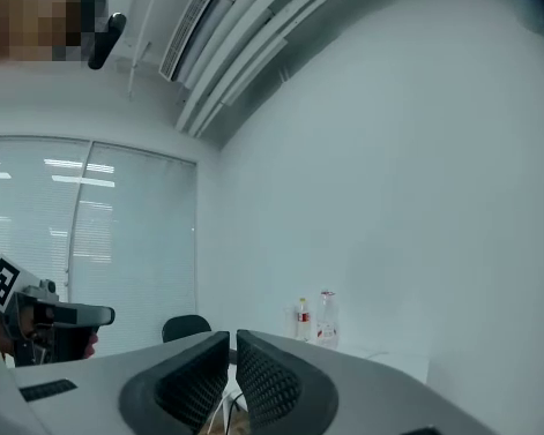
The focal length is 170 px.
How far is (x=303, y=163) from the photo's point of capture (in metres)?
1.153

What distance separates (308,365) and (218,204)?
1.896 metres

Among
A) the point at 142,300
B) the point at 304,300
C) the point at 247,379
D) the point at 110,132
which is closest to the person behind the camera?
the point at 247,379

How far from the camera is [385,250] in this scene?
0.728 meters

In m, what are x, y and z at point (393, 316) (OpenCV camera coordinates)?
(0.545, 0.399, 0.628)

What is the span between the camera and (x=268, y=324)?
1085mm

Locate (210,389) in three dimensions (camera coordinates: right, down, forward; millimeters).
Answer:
(-28, 89, 61)

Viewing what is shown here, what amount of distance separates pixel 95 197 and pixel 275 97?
1.797m

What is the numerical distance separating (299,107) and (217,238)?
1.376m

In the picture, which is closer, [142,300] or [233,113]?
[142,300]

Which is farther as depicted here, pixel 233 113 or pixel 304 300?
pixel 233 113

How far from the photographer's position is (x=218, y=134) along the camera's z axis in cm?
214.6

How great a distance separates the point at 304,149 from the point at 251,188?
0.556 metres

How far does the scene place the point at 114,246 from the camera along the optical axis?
104.2 cm

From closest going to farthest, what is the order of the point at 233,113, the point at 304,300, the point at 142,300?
1. the point at 304,300
2. the point at 142,300
3. the point at 233,113

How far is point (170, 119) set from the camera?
1.721 m

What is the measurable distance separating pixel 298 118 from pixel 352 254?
3.295 feet

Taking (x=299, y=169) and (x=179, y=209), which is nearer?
(x=299, y=169)

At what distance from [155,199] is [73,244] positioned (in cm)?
82.0

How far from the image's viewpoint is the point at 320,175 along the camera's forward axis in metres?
1.047

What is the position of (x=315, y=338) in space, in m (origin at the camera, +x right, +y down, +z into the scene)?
(0.270, 0.654, 0.831)

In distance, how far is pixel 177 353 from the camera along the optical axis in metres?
0.056

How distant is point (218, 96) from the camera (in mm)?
1495
